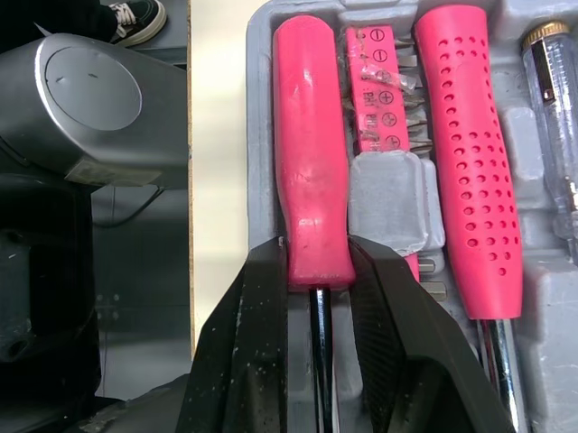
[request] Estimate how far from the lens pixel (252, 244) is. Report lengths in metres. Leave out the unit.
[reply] 0.102
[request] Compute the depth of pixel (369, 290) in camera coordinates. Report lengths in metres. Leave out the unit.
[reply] 0.076
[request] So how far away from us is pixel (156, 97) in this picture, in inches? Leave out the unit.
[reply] 9.2
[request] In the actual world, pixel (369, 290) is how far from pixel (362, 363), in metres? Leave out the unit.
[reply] 0.019
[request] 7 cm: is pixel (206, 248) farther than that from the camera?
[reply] Yes
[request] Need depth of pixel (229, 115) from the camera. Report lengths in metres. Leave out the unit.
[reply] 0.135
